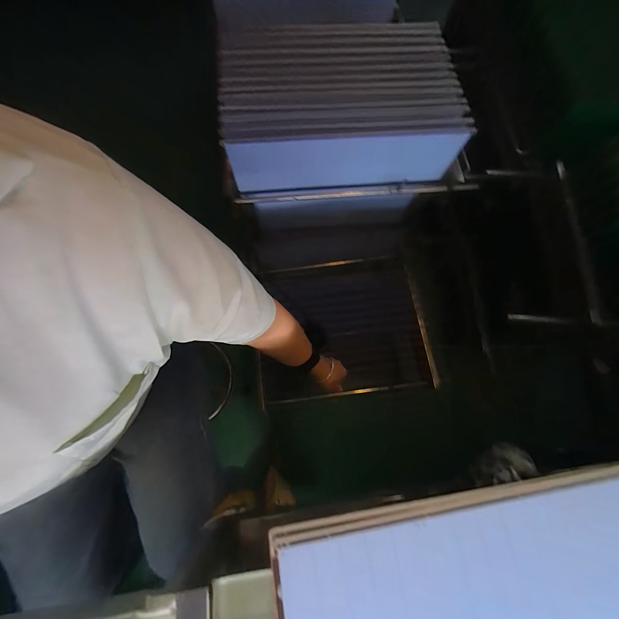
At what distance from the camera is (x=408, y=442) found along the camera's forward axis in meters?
0.823

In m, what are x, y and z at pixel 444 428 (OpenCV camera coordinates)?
(0.405, 0.357, 0.790)

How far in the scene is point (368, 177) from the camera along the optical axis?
2.105ft

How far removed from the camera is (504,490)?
272 millimetres

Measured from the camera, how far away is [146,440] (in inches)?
16.51

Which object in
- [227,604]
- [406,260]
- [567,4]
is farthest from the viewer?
[406,260]

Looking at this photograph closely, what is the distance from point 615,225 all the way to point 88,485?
3.617 feet

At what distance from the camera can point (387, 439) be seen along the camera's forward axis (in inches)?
33.23

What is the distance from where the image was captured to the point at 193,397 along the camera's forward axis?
0.460 metres

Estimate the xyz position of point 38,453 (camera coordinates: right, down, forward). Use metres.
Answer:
(-0.199, 0.106, 0.193)

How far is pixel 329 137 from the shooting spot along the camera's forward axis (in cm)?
53.0

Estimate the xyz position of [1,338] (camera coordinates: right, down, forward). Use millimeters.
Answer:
(-166, 16, 141)

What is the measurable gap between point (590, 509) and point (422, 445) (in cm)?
38.4

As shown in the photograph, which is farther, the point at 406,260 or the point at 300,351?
the point at 406,260

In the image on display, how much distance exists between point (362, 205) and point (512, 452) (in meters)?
0.619

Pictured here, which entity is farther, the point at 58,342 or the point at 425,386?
the point at 425,386

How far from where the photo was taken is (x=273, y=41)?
0.592 m

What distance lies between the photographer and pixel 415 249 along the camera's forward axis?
0.932 metres

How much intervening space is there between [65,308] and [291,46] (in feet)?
2.421

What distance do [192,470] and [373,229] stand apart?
813 mm

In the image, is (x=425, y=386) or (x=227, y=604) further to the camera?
(x=425, y=386)

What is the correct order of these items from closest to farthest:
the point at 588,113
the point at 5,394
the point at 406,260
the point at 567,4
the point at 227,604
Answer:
1. the point at 5,394
2. the point at 227,604
3. the point at 567,4
4. the point at 588,113
5. the point at 406,260

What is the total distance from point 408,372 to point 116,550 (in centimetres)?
75.3
